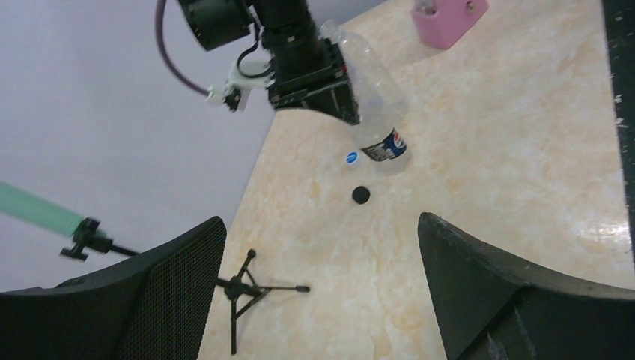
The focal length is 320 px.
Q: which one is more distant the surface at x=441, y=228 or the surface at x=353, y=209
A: the surface at x=353, y=209
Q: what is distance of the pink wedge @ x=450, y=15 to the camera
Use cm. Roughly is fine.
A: 56cm
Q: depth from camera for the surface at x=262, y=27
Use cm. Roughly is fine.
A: 35cm
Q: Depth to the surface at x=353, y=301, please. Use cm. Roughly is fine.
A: 46cm
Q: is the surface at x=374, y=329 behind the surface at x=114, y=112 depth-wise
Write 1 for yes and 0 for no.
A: 0
